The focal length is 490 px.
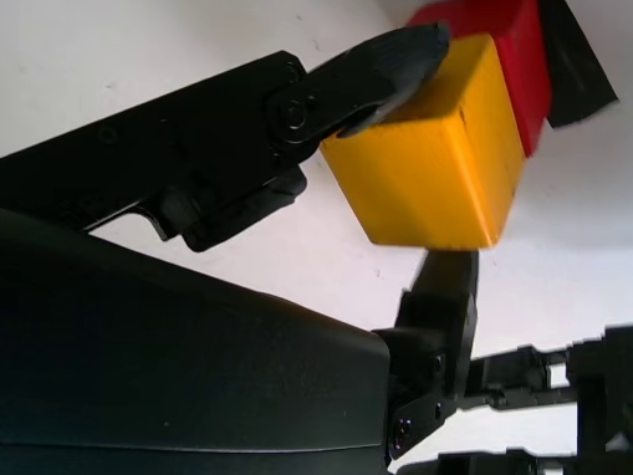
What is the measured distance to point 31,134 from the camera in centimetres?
48.4

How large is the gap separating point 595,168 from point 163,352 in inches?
8.80

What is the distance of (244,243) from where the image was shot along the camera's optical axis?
0.436m

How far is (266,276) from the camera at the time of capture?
463mm

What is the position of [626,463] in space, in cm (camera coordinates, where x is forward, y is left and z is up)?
(13.1, -8.5, -6.2)

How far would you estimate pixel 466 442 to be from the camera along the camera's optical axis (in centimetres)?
53.8

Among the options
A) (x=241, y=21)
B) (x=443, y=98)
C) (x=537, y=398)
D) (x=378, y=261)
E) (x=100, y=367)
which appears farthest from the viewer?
(x=378, y=261)

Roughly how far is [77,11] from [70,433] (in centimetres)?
33.4

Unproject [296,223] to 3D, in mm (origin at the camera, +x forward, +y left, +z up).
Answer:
(373, 15, 11)

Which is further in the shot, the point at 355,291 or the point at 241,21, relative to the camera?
the point at 355,291

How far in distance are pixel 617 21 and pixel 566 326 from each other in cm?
20.9

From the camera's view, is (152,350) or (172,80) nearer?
(152,350)

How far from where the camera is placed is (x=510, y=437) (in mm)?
479

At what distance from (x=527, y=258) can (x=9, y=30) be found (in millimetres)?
399

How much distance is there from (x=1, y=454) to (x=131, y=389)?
1.3 centimetres

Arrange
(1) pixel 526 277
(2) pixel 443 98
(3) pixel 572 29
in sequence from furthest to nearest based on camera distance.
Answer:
(1) pixel 526 277 > (3) pixel 572 29 > (2) pixel 443 98

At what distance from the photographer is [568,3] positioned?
0.572 ft

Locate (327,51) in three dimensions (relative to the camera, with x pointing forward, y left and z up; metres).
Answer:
(0.244, -0.006, 0.094)

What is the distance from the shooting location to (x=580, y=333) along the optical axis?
31.5 centimetres

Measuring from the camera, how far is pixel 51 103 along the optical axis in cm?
42.2

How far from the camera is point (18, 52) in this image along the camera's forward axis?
1.264ft

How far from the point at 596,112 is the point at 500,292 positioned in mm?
151
